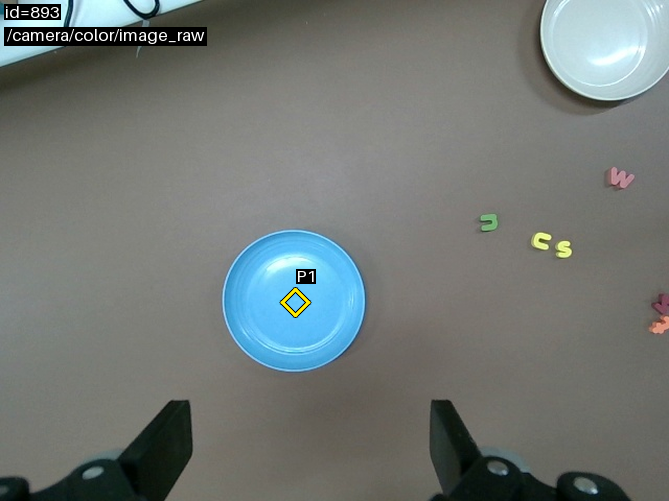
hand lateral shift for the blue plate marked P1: 5.1 cm to the left
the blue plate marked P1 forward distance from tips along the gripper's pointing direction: 41.4 cm
